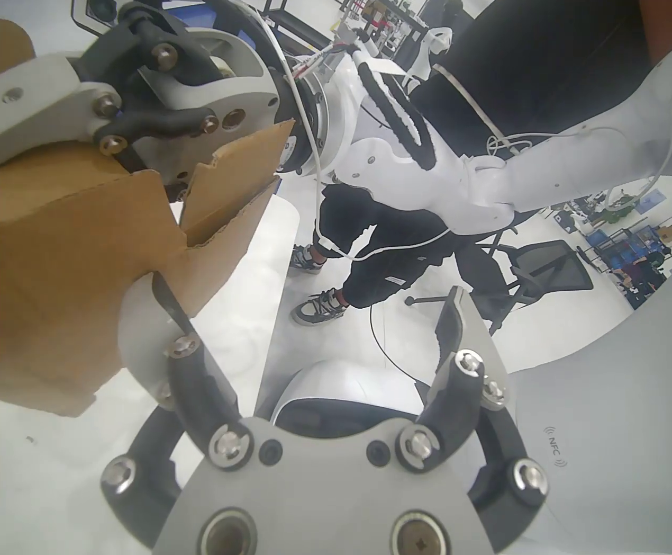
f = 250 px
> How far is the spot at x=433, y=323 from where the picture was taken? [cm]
Roughly 169.5 centimeters.
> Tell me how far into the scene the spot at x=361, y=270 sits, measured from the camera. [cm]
About 89.2 centimeters.
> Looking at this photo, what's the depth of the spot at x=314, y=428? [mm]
That's 722 millimeters.
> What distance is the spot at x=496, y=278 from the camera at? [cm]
157.2 centimeters, roughly.
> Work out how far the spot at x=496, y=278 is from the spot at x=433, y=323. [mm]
That's roughly 473 millimeters.
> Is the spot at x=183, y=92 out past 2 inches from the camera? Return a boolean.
True
